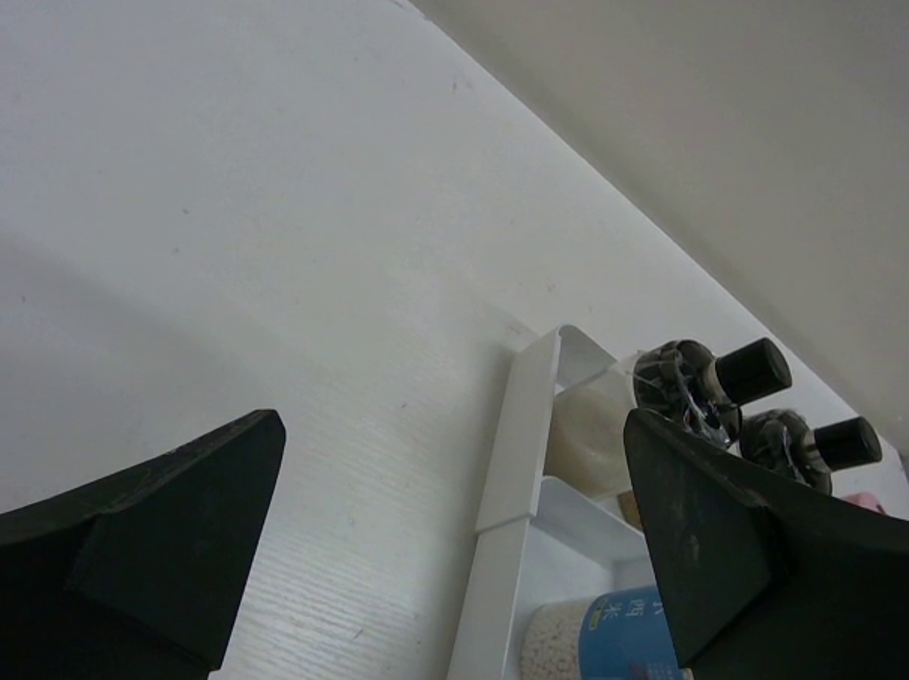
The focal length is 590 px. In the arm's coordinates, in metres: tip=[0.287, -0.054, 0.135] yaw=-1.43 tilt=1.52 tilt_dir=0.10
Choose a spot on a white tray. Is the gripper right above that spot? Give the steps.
White tray: pixel (552, 545)
Going straight down, the gripper lands at: (258, 545)
Error right in the image ≈ 0.158 m
Error up in the image ≈ 0.029 m
Image right, in the arm's axes = (cos(yaw), sin(yaw)) = (cos(-1.43), sin(-1.43)) = (0.140, -0.990)
Image up, in the arm's axes = (-sin(yaw), cos(yaw)) = (0.990, 0.140)
Move = error right × image right + error up × image up = 0.158 × (0.140, -0.990) + 0.029 × (0.990, 0.140) = (0.051, -0.152) m
Goal = tip + move = (0.287, -0.054) + (0.051, -0.152) = (0.338, -0.206) m
Length of the move = √(0.051² + (-0.152)²) = 0.160 m
Lined up (within 0.02 m)? 0.160 ≥ 0.02, so no
